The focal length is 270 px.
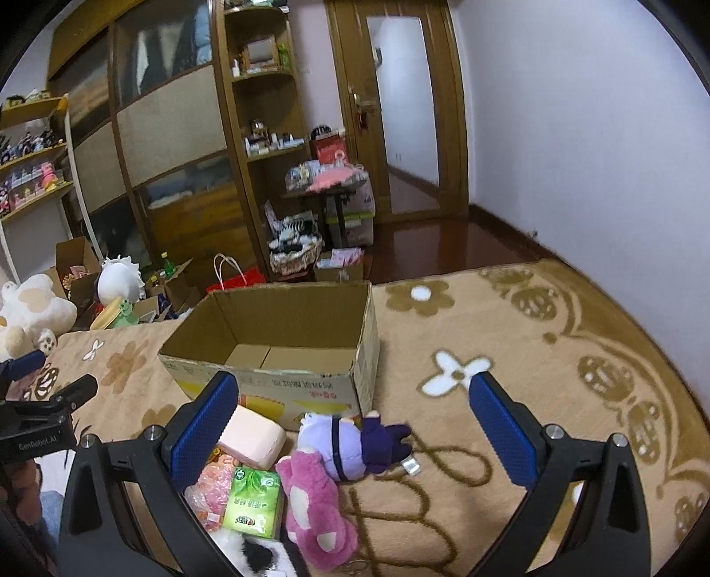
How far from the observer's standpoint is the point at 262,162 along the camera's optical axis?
133.9 cm

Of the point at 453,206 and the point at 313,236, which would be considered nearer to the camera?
the point at 313,236

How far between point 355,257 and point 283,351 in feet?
3.216

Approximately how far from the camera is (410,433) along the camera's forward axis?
264 millimetres

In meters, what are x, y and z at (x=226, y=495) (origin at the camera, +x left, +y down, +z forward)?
(0.133, 0.209, 0.205)

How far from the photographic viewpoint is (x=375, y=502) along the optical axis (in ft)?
0.677

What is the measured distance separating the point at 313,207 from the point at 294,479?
1545mm

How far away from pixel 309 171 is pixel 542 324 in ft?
3.954

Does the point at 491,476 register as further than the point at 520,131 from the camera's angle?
No

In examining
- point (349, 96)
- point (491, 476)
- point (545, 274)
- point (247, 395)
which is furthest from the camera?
point (349, 96)

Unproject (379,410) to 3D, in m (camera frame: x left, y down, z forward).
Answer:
(-0.029, 0.134, 0.296)

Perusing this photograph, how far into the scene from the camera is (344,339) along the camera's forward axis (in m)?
0.389

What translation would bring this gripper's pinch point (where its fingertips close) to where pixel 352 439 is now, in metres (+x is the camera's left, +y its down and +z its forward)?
(0.003, 0.096, 0.099)

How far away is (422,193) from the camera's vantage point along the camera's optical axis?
78.38 inches

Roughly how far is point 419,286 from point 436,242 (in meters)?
1.366

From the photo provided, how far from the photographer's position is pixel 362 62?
1.369m

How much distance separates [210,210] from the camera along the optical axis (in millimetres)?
1322

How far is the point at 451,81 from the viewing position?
4.815 feet

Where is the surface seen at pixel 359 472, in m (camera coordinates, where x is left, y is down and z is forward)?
(-0.005, 0.166, 0.218)

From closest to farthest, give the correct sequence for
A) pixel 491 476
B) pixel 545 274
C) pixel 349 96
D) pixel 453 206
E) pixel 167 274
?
pixel 491 476 < pixel 545 274 < pixel 167 274 < pixel 349 96 < pixel 453 206

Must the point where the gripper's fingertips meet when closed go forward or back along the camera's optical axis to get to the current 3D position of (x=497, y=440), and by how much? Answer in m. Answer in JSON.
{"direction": "back", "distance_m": 0.054}

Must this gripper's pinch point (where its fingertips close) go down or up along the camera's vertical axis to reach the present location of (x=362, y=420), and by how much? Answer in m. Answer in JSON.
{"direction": "down", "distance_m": 0.084}

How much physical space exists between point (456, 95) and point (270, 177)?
1484 mm

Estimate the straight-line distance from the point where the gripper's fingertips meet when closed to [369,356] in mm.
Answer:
162

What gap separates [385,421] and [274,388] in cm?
13.0

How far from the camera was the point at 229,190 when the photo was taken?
1.280 metres

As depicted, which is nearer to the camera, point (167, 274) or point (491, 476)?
point (491, 476)
